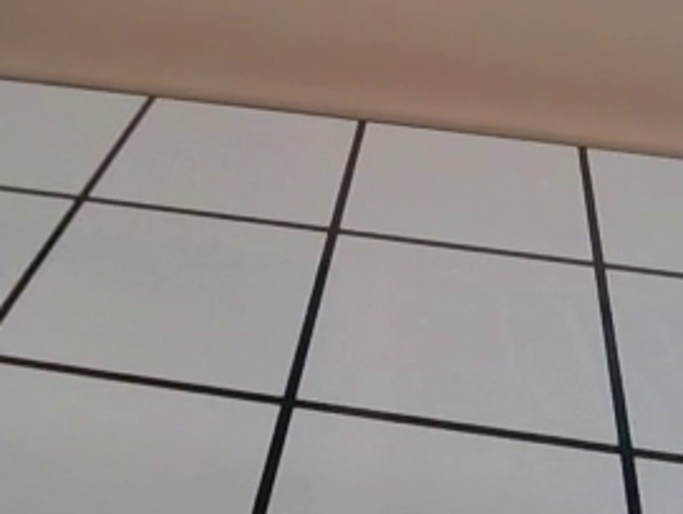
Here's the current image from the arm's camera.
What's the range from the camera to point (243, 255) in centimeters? about 36.5 cm
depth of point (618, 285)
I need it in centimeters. about 36.5 cm
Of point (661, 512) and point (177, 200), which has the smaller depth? point (661, 512)
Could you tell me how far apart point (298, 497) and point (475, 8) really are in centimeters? about 28.0 cm
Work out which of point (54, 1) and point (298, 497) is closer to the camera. point (298, 497)
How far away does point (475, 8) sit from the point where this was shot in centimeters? about 46.8 cm
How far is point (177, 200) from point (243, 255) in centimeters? about 4.8 cm
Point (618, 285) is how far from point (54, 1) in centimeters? about 30.6 cm
